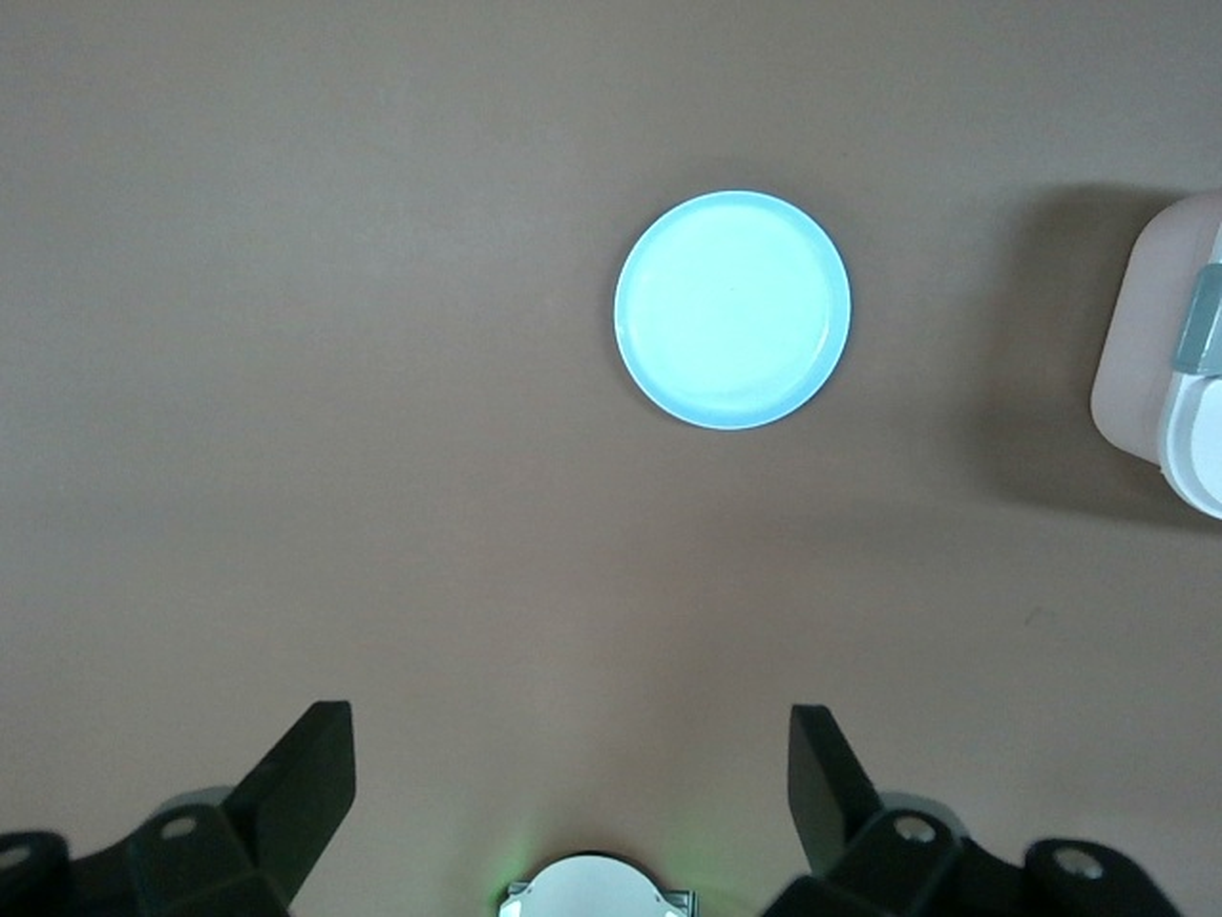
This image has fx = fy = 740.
Question: Does a 0.4 m opening suffice to grasp the light blue plate located at (732, 295) across its width?
Answer: yep

Question: what depth is the light blue plate located at (732, 295) at
Reply in plain English.
Answer: The distance from the camera to the light blue plate located at (732, 295) comes out to 0.594 m.

